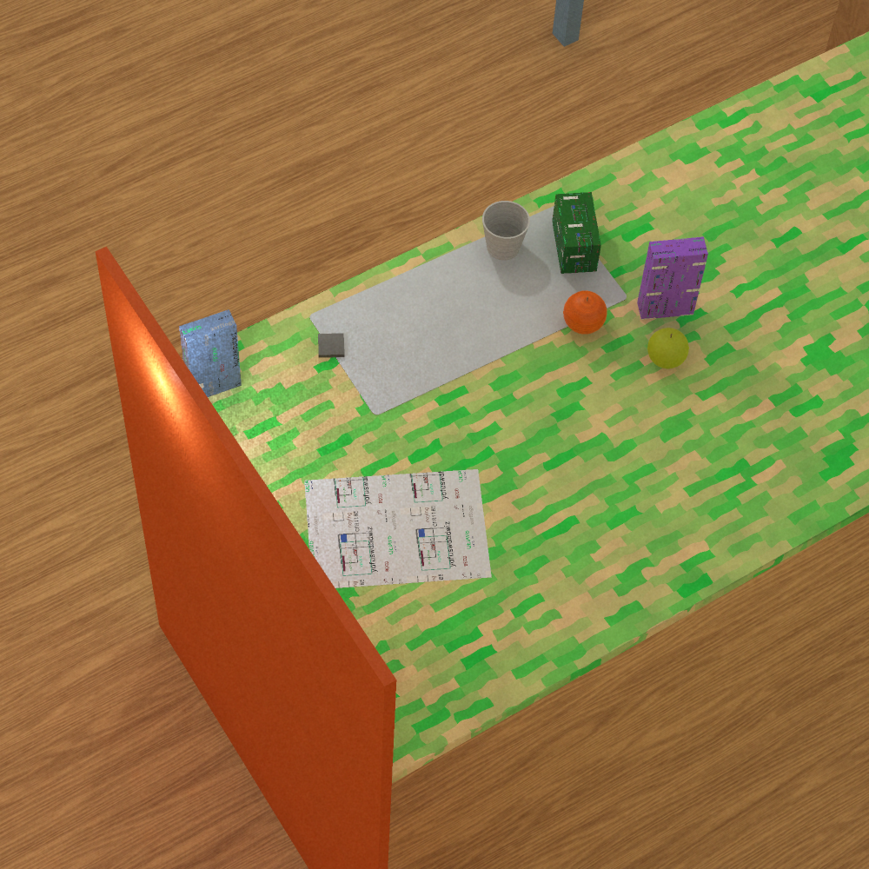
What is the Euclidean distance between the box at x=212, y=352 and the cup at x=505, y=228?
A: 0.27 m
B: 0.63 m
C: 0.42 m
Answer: B
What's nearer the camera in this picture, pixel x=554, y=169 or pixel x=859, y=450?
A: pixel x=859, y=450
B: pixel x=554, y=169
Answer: A
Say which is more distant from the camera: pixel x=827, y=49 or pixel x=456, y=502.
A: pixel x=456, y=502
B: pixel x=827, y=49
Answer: B
